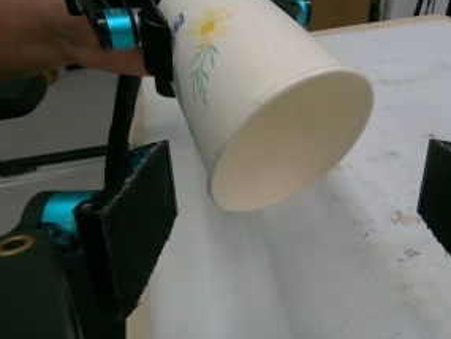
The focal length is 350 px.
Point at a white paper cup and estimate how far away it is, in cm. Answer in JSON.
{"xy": [276, 103], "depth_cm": 9.7}
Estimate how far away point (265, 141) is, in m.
0.110
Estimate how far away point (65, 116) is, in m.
1.630
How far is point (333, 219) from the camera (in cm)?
24.4
